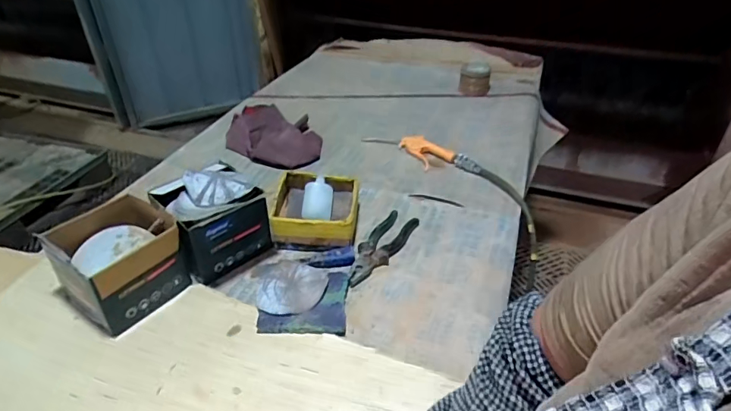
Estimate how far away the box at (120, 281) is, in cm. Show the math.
Edges: (61, 285), (178, 227)
Actual size across the view ≈ 19.1 cm
Apparent size = √((178 − 61)² + (285 − 227)²) = 131 px
Focal length ≈ 460 px
Depth = focal length × actual size ÷ apparent size = 460 × 19.1 ÷ 131 = 67.1 cm
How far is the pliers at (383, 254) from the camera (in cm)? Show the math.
Edges: (348, 286), (418, 218)
Actual size across the view ≈ 16.3 cm
Apparent size = √((418 − 348)² + (286 − 218)²) = 98 px
Depth = focal length × actual size ÷ apparent size = 460 × 16.3 ÷ 98 = 76.5 cm
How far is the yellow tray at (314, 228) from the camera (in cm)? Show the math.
Edges: (268, 212), (358, 211)
Actual size across the view ≈ 15.8 cm
Apparent size = √((358 − 268)² + (212 − 211)²) = 90 px
Depth = focal length × actual size ÷ apparent size = 460 × 15.8 ÷ 90 = 80.8 cm
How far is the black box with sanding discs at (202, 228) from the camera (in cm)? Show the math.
Edges: (180, 177), (234, 270)
Actual size across the view ≈ 16.9 cm
Apparent size = √((234 − 180)² + (270 − 177)²) = 108 px
Depth = focal length × actual size ÷ apparent size = 460 × 16.9 ÷ 108 = 72.0 cm
